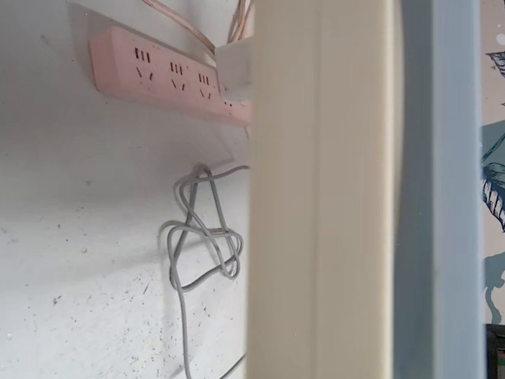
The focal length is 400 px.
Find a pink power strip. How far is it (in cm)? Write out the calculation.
Position in the image: (147, 73)
Edge pixels: (163, 108), (178, 53)
Span in the image = sqrt((178 - 163)^2 + (108 - 53)^2) = 57 px
True span ≈ 5.2 cm
Depth = focal length * true span / span in the image = 400 * 5.2 / 57 = 36.5 cm
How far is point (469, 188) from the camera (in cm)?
6.8
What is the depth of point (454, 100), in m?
0.070
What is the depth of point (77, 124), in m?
0.297
